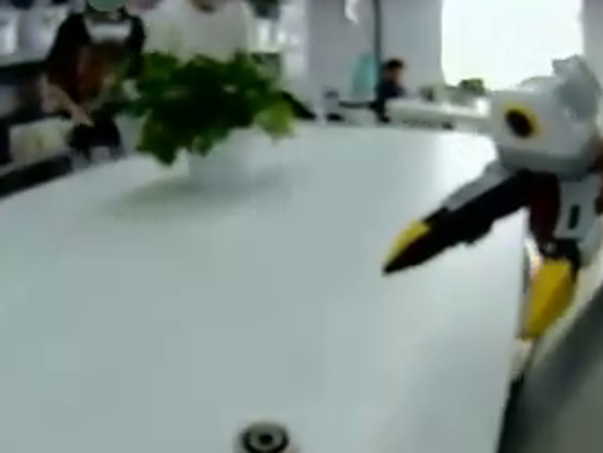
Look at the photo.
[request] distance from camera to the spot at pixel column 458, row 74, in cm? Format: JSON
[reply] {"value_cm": 478.7}
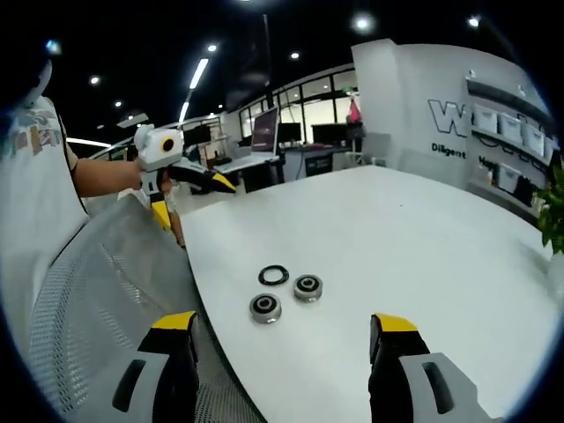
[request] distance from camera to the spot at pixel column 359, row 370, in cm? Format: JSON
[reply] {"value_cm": 14.3}
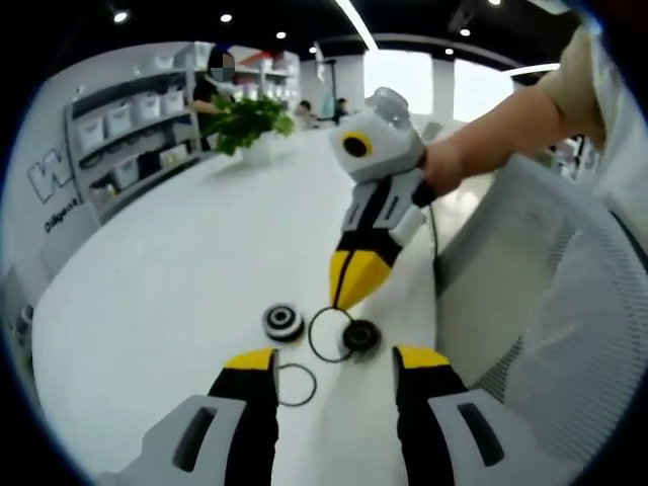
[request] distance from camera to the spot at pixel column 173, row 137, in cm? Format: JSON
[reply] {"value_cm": 190.7}
